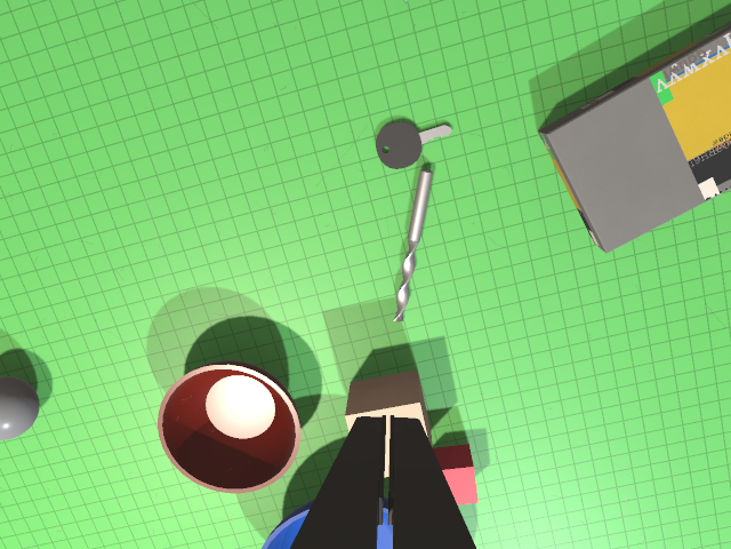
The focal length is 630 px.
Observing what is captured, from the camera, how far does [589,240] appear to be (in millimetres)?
375

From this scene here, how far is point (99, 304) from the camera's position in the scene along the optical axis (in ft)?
1.318

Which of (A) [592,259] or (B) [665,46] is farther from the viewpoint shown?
(A) [592,259]

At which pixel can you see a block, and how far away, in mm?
(388, 402), 370 mm

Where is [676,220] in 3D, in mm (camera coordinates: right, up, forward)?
(182, 32, 370)

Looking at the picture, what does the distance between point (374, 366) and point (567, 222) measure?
148 mm

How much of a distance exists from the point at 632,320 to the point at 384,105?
19.9 centimetres

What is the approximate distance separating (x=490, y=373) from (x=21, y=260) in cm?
30.4

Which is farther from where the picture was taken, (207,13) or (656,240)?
(656,240)

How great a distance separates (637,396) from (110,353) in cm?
34.0

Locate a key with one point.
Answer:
(404, 143)

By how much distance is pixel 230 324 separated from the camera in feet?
1.316

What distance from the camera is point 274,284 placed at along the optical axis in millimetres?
392

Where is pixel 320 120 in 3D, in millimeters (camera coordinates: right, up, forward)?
(-26, 88, 363)

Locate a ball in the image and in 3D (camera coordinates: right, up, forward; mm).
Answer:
(16, 407), at (-215, -82, 390)

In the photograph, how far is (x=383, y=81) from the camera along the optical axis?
0.356m

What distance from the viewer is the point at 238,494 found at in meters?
0.436

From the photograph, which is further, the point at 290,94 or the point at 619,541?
the point at 619,541

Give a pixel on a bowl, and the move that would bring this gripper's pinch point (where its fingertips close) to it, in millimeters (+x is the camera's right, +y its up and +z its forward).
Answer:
[230,427], offset (-94, -66, 272)

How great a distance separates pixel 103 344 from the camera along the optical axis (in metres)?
0.409

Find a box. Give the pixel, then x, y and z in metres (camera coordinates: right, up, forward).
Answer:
[649, 143], at (0.151, 0.069, 0.335)

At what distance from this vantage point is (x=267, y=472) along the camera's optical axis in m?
0.400
